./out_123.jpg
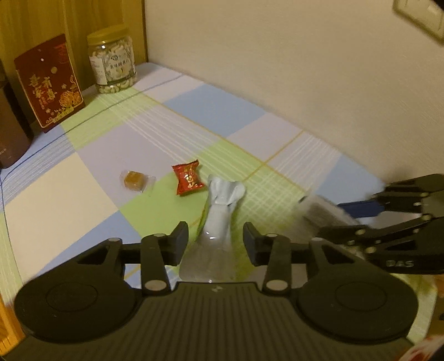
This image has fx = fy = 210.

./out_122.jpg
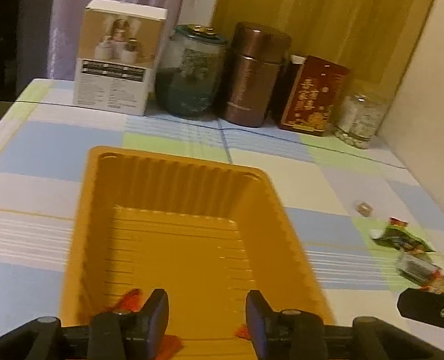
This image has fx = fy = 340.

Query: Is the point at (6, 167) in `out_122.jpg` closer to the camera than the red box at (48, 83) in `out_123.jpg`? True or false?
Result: false
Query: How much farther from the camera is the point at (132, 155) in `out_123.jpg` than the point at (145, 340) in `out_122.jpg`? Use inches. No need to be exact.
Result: 7 inches
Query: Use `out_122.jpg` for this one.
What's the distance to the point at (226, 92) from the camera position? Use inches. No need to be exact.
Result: 26 inches
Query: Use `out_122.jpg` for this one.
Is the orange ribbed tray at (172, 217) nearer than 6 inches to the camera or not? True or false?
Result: false
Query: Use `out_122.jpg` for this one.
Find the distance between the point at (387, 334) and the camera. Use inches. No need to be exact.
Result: 3 inches
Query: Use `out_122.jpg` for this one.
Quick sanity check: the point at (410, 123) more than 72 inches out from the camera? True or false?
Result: false
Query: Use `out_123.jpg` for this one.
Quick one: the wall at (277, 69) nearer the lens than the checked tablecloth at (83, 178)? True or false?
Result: false
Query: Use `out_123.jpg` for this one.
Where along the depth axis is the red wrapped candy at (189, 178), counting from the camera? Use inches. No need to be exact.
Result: 9 inches
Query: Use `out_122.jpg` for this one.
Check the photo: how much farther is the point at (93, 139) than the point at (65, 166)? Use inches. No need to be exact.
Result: 3 inches
